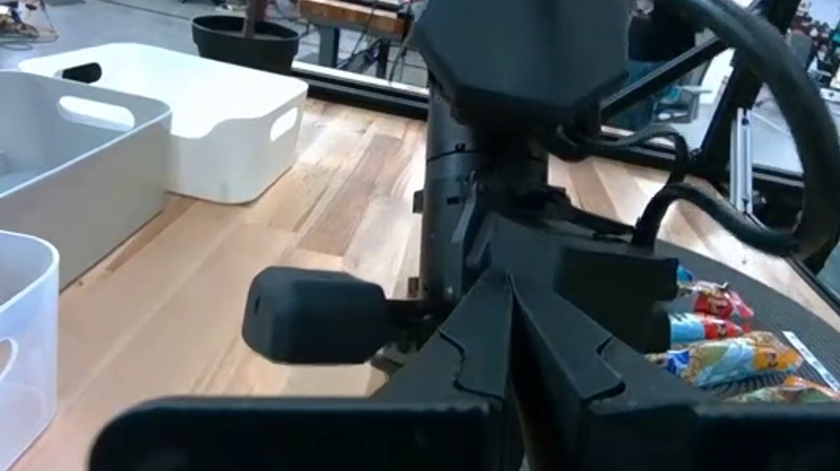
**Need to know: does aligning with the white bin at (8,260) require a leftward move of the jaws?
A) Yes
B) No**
A

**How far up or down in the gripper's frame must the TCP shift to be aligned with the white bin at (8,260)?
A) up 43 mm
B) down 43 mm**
B

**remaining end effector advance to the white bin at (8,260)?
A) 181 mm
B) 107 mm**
B

